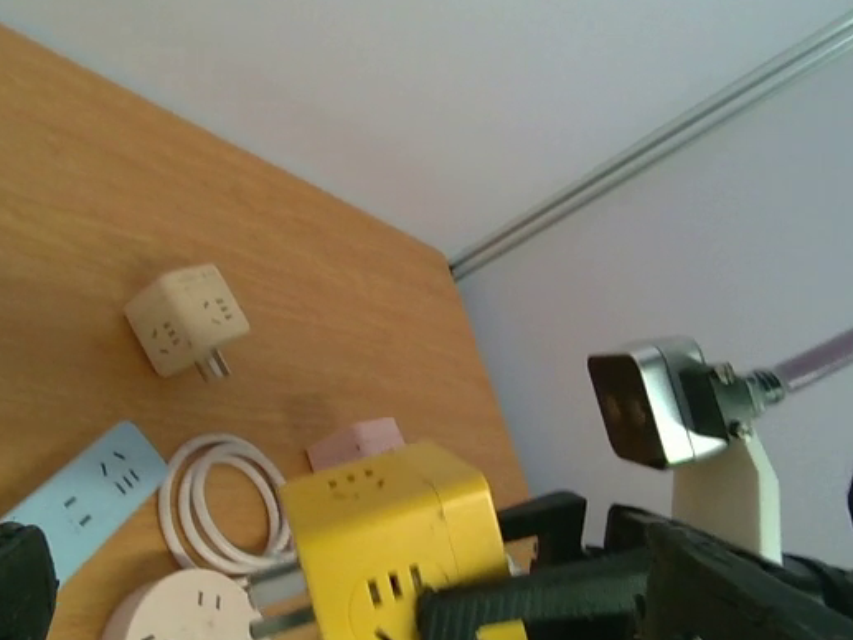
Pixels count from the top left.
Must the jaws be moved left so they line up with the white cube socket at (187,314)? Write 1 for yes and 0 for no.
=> 1
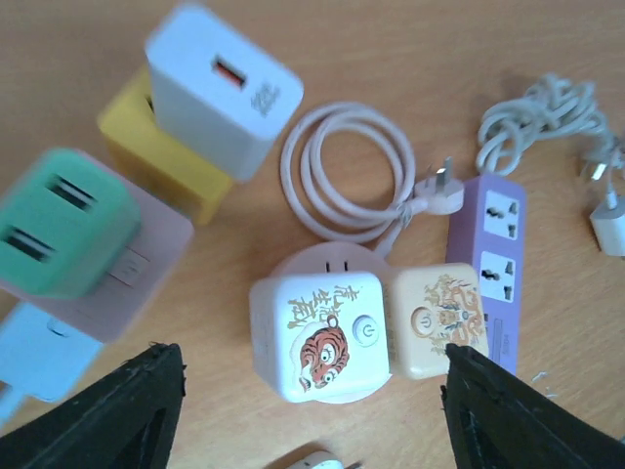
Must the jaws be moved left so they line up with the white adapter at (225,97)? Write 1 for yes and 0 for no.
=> 1
